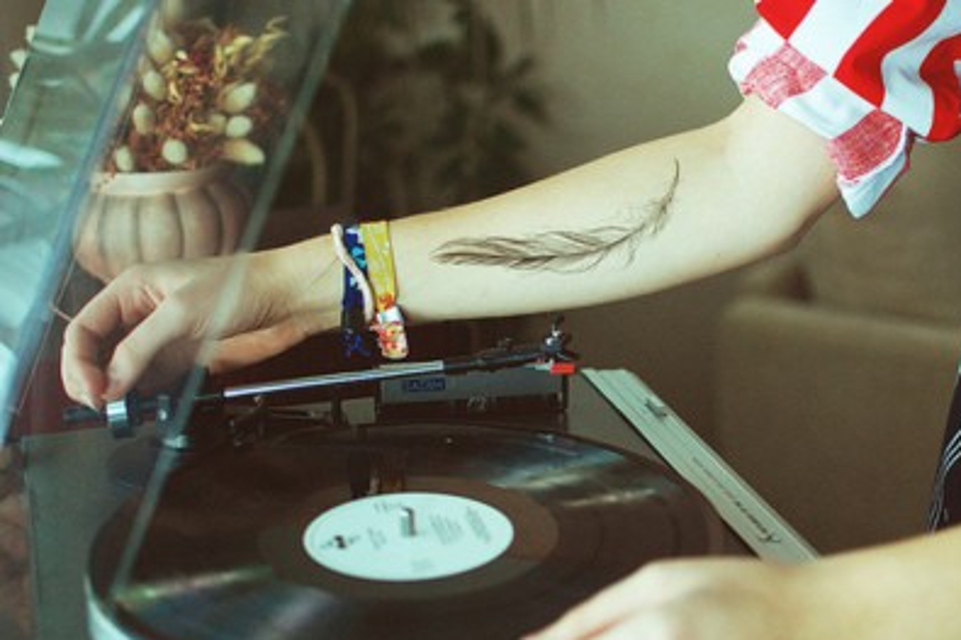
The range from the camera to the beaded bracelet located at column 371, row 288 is 108.0 cm.
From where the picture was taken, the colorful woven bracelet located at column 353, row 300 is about 108.1 cm away.
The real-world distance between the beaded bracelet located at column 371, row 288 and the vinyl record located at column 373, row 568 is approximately 26.2 cm.
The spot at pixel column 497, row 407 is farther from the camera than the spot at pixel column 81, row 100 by 17.3 cm.
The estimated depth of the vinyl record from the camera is 85.5 cm.
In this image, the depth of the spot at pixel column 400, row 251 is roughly 108.3 cm.
